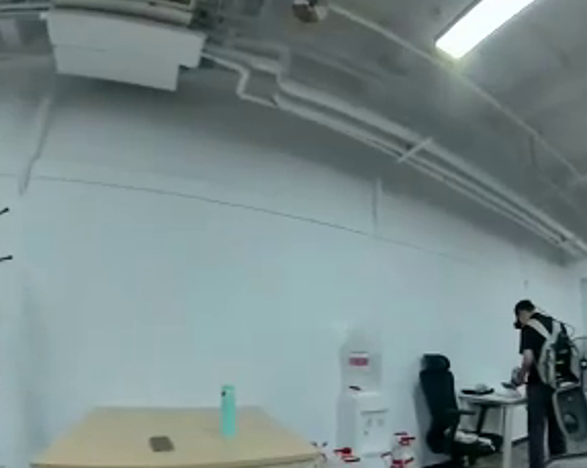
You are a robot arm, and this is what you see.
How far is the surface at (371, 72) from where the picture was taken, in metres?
2.720 m
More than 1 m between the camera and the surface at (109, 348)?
yes
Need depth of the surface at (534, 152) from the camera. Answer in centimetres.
391.7 cm
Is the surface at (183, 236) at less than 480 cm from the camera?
yes
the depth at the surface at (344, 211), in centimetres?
292.1 cm
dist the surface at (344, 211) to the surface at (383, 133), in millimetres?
772 mm
